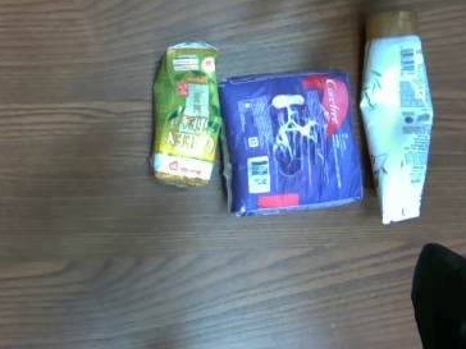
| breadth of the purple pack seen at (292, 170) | 120 millimetres |
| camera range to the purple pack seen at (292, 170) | 376 millimetres |
